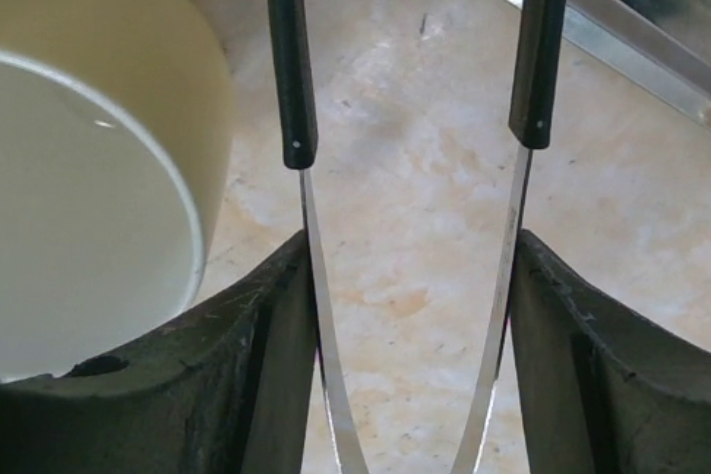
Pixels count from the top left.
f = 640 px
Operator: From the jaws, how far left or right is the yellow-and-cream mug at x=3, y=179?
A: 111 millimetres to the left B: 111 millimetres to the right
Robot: A: 111 millimetres to the left
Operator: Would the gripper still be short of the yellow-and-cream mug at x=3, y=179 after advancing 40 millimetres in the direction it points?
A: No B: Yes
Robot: A: No
